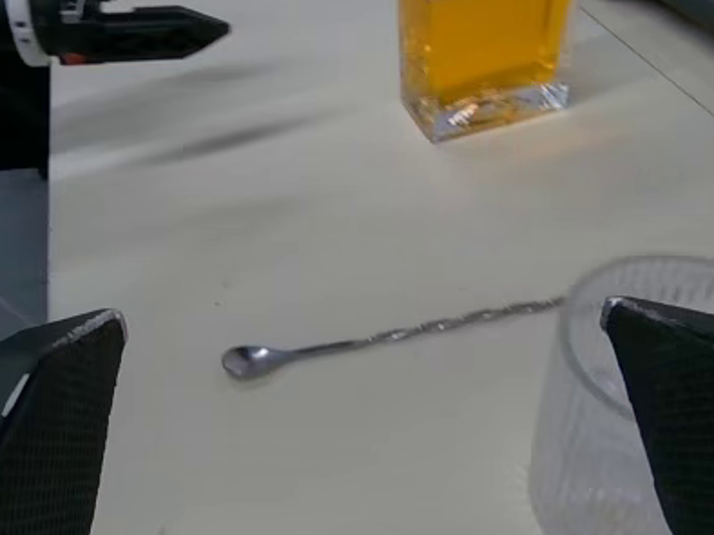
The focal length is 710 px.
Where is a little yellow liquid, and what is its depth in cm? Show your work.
Location: (482, 22)
Edges: (402, 58), (566, 17)
Span in the image = √((566 − 402)² + (58 − 17)²) = 169 px
Physical span ≈ 9.1 cm
Depth = focal length × physical span ÷ span in the image = 710 × 9.1 ÷ 169 = 38.2 cm
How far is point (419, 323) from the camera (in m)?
0.330
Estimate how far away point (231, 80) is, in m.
0.497
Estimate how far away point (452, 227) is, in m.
0.373
